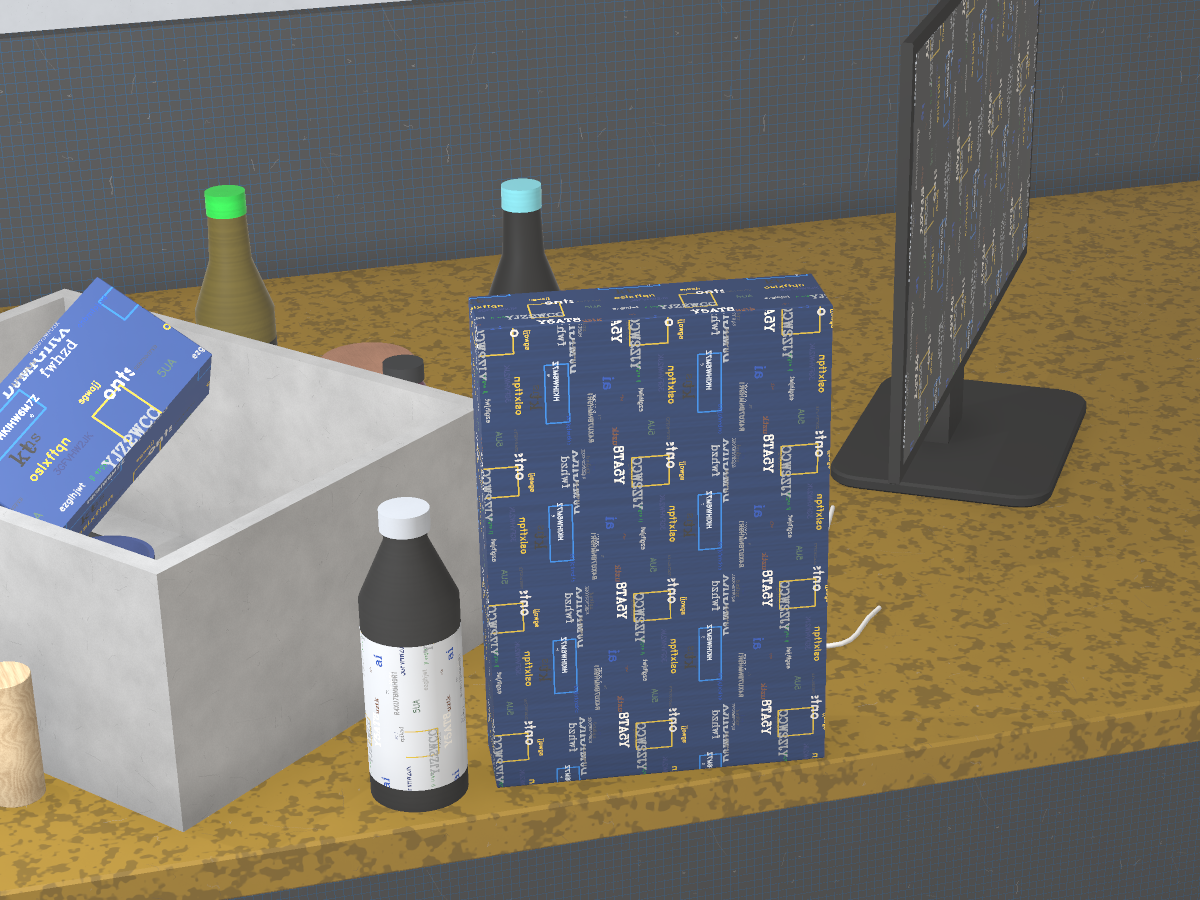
So how far away from us is the monitor near (x=961, y=272) in this picture?

I'd say 1.84 m.

distance from camera to the box near (x=653, y=525)?

I'd estimate 1.43 m.

How far is the spot at (x=455, y=609) from where the picture was taken?

The depth is 1.43 m.

Which one is more in the foreground, the bottle near (x=412, y=667) or the spot at (x=617, y=150)?

The bottle near (x=412, y=667) is closer to the camera.

